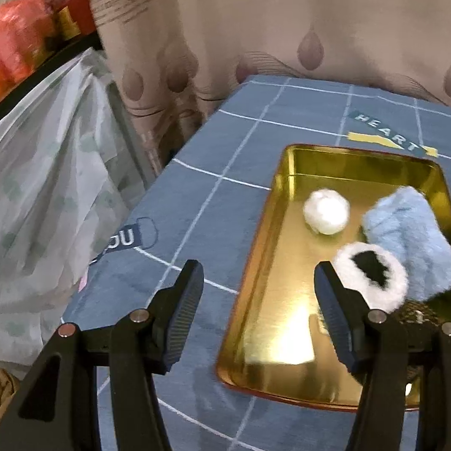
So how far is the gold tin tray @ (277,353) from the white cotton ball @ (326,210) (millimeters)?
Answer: 134 millimeters
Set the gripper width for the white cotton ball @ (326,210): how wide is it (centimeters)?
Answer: 4 centimeters
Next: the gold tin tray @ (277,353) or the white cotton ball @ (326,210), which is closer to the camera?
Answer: The gold tin tray
